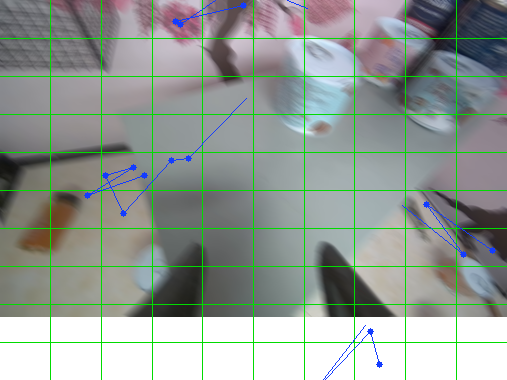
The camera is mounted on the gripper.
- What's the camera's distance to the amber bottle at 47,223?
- 401 millimetres.
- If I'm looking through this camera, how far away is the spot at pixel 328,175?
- That's 179 millimetres.
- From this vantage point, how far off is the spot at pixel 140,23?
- 377 millimetres.
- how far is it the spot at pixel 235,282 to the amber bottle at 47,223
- Estimated: 491 millimetres.
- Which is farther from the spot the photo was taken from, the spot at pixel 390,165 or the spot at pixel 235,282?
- It would be the spot at pixel 390,165.
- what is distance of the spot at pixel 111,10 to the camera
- Approximately 310 millimetres.
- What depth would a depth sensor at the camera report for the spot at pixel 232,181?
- 162 millimetres or so.
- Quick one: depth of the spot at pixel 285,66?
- 180 millimetres.
